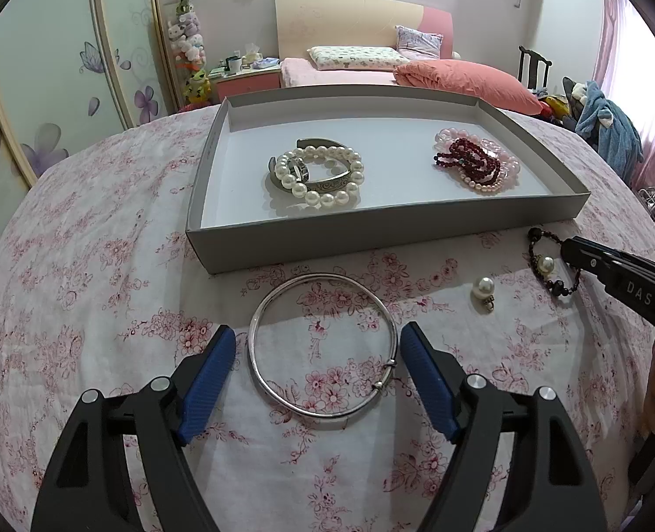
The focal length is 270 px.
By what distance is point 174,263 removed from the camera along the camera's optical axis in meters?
0.145

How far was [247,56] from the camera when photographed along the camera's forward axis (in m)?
1.467

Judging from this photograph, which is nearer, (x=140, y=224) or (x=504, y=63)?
(x=140, y=224)

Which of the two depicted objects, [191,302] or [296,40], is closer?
[191,302]

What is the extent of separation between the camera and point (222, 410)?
0.099 meters

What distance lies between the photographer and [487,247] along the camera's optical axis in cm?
15.7

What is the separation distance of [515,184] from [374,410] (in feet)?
0.764

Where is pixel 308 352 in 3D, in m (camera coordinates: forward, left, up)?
(0.119, 0.009, -0.039)

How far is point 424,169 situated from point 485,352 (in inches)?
5.99

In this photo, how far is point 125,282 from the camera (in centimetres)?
13.6

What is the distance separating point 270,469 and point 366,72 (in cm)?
185.3

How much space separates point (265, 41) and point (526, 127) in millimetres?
2031

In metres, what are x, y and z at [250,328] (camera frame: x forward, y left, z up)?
(0.123, 0.036, -0.030)

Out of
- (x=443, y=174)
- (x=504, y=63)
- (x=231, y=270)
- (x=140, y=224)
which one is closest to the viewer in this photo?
(x=231, y=270)

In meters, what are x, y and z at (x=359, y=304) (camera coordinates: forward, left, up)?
(0.134, -0.016, -0.019)

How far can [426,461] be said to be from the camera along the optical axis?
0.087 metres

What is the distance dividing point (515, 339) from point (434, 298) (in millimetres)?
55

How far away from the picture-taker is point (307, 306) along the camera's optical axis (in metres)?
0.133

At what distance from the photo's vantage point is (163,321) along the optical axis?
4.84 inches

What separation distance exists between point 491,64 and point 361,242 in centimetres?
306.1

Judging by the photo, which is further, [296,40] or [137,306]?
[296,40]

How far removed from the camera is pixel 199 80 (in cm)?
143.0

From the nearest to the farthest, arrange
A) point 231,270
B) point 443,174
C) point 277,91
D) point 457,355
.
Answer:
point 457,355 < point 231,270 < point 443,174 < point 277,91
